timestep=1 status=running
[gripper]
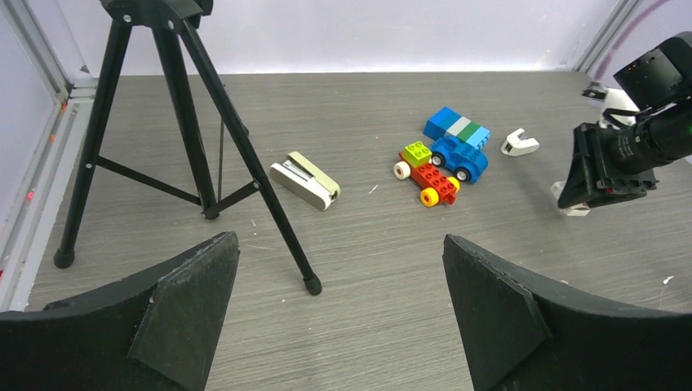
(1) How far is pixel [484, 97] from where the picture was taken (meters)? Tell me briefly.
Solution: The photo places pixel [484, 97] at a depth of 0.762 m.
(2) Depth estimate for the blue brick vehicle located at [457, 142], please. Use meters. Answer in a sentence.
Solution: From the lens, the blue brick vehicle located at [457, 142] is about 0.595 m away.
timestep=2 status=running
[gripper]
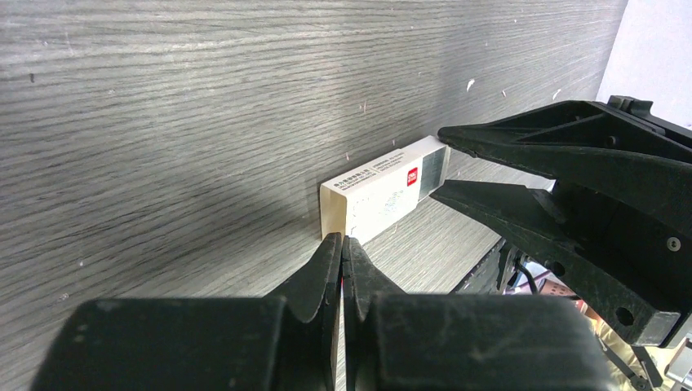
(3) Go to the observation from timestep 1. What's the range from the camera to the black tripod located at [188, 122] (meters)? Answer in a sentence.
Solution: Looking through the camera, the black tripod located at [188, 122] is about 0.344 m away.
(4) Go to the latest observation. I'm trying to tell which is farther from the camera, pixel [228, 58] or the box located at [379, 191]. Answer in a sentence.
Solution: Ranking pixel [228, 58] and the box located at [379, 191] by depth, the farther comes out as the box located at [379, 191].
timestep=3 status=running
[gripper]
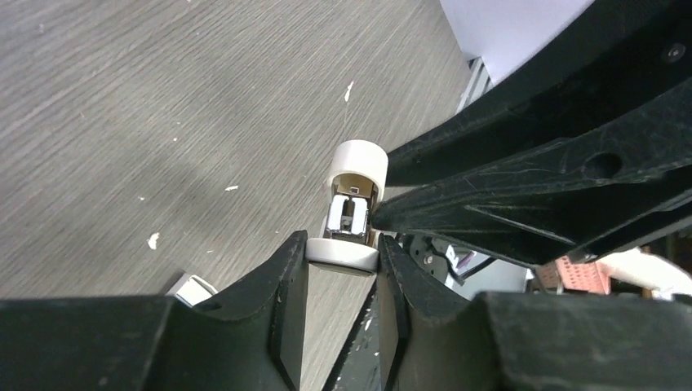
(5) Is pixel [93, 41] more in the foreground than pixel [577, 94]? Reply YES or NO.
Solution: NO
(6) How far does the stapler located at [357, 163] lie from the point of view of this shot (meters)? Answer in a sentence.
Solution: From the viewpoint of this photo, the stapler located at [357, 163] is 0.128 m away.
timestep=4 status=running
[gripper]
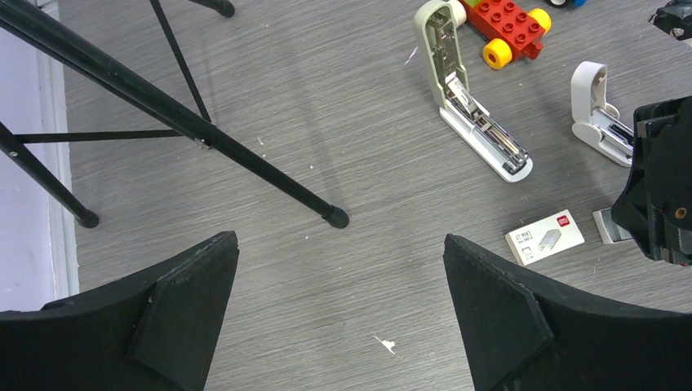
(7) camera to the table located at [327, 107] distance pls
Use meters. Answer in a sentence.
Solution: Seen from the camera, the table located at [327, 107] lies at a depth of 0.380 m.
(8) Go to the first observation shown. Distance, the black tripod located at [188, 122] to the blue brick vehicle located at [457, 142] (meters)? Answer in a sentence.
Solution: The segment joining the black tripod located at [188, 122] and the blue brick vehicle located at [457, 142] has a length of 0.425 m.
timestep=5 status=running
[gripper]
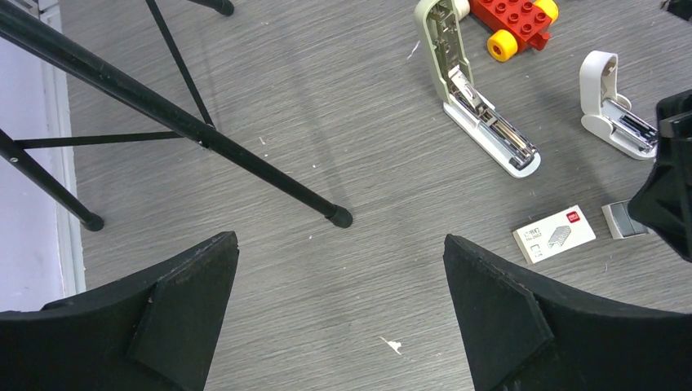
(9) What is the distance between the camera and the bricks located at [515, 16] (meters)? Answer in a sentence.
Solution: Along the camera's viewing axis, the bricks located at [515, 16] are 0.322 m out.
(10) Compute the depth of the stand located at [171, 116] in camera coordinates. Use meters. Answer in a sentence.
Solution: The camera is separated from the stand located at [171, 116] by 0.211 m.
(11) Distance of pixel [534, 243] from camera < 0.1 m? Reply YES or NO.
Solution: NO
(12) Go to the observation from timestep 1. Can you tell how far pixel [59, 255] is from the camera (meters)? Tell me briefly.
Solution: The camera's distance to pixel [59, 255] comes out to 0.391 m.
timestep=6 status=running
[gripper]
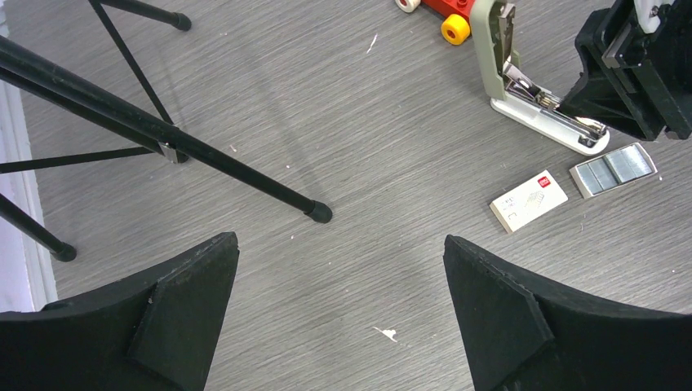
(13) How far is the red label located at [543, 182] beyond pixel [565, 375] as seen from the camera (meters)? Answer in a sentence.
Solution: The extra depth of the red label located at [543, 182] over pixel [565, 375] is 0.233 m.
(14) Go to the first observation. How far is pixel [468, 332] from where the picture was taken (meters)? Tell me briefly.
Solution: The range from the camera to pixel [468, 332] is 0.119 m.
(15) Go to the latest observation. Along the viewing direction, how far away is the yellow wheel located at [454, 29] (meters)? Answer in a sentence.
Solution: The yellow wheel located at [454, 29] is at a depth of 0.340 m.
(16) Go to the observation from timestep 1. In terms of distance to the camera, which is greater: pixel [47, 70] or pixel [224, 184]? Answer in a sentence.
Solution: Checking pixel [47, 70] against pixel [224, 184], the farther from the camera turns out to be pixel [47, 70].
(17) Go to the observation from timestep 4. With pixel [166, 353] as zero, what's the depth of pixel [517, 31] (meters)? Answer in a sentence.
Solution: The depth of pixel [517, 31] exceeds that of pixel [166, 353] by 0.239 m.
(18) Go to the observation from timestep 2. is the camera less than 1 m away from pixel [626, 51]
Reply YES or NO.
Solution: YES
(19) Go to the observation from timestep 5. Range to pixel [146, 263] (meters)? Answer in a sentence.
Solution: The estimated depth of pixel [146, 263] from the camera is 0.384 m.
